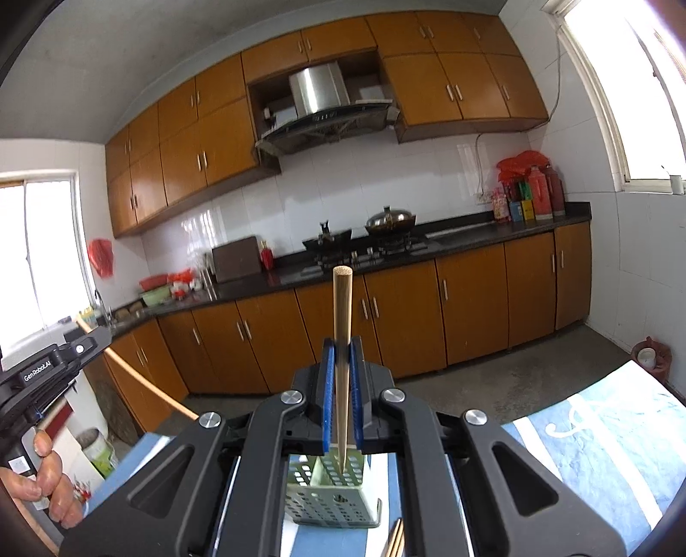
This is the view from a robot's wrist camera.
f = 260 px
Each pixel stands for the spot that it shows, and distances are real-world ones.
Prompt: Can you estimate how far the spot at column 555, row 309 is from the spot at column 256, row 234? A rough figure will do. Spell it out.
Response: Two hundred twenty-two centimetres.

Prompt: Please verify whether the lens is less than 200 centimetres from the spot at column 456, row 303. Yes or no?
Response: Yes.

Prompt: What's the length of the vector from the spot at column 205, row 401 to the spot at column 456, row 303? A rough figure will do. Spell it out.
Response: One hundred ninety-one centimetres.

